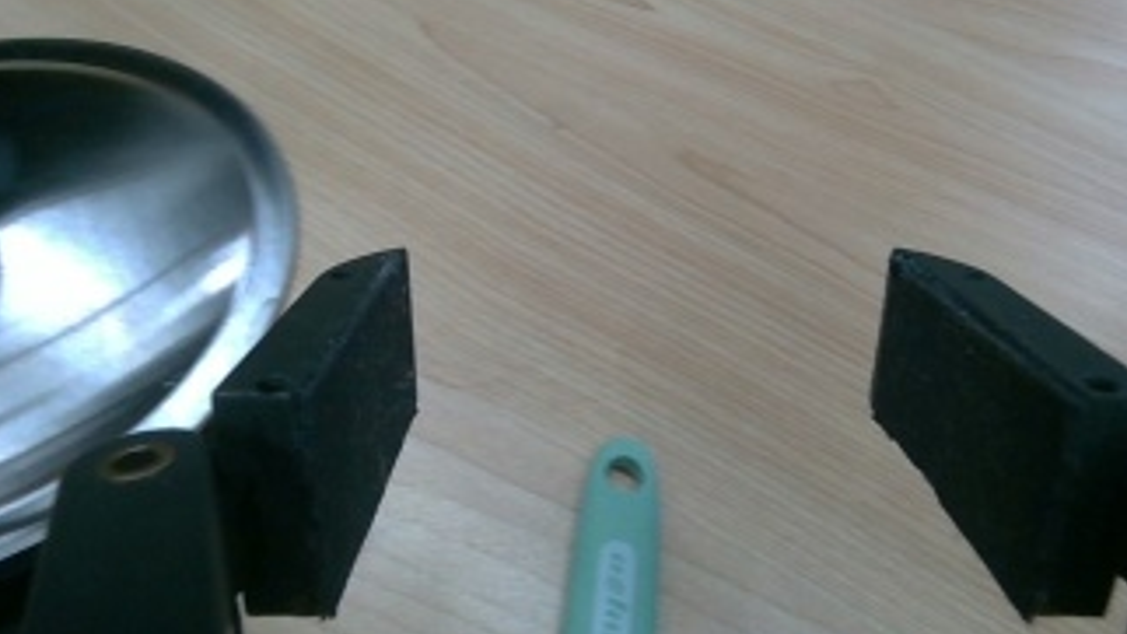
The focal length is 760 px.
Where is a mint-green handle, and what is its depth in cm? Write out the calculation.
Pixel: (607, 569)
Opposite edges: (573, 554), (661, 558)
Apparent size = sqrt((661 - 573)^2 + (558 - 554)^2) = 88 px
True size ≈ 1.7 cm
Depth = focal length * true size / apparent size = 760 * 1.7 / 88 = 14.7 cm
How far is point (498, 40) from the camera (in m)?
0.236
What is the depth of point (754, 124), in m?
0.227
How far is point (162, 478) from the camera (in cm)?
6.3
